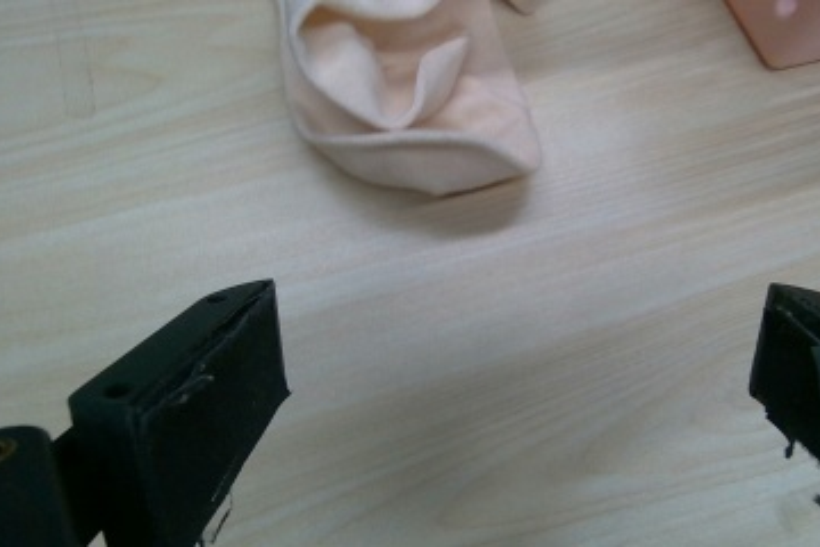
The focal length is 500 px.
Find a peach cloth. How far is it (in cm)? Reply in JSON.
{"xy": [408, 94], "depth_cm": 17.0}
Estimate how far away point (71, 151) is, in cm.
16.7
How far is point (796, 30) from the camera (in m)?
0.178
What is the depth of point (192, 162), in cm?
16.9
